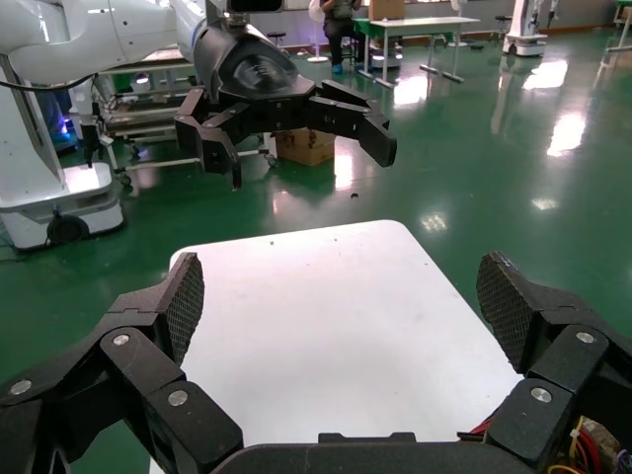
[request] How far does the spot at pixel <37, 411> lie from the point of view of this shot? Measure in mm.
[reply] ~79mm
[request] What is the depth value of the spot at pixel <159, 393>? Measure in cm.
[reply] ~8cm
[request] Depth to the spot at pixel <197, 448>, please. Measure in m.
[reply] ~0.07m
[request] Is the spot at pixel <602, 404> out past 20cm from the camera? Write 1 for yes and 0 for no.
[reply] 0
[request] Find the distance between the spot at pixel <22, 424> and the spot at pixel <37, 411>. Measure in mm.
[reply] ~3mm
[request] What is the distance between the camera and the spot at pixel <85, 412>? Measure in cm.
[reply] ~9cm
